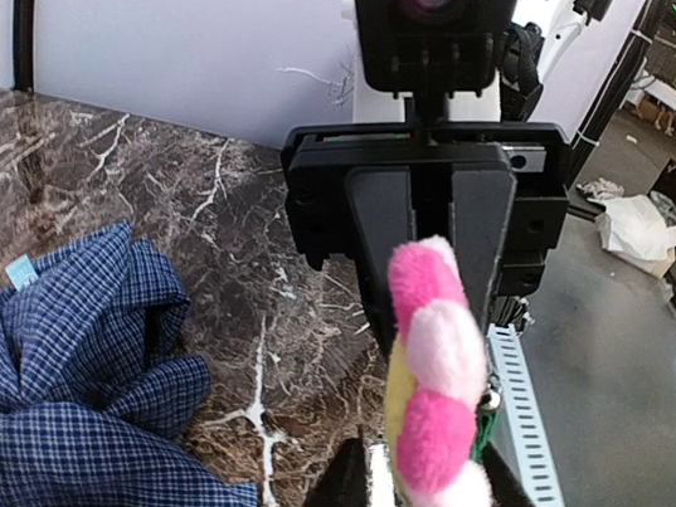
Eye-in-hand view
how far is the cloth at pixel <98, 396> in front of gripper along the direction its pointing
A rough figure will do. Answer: Roughly 10 cm
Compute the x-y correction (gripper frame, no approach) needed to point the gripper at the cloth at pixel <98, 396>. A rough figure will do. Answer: 20 cm to the left, 11 cm down
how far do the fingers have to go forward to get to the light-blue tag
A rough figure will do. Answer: Roughly 12 cm
